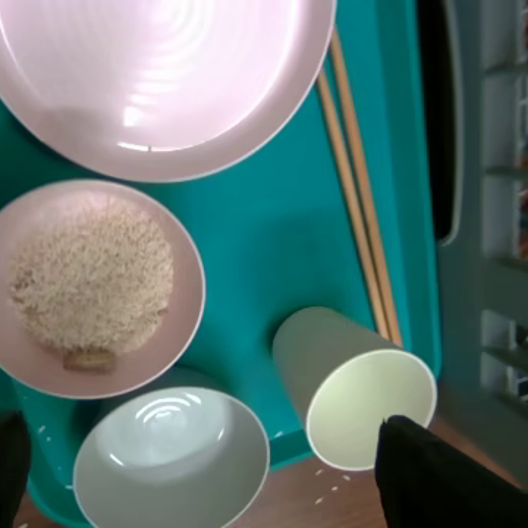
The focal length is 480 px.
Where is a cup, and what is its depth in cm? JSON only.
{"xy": [355, 380], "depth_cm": 27.8}
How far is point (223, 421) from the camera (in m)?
0.327
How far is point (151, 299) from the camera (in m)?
0.284
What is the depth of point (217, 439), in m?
0.335
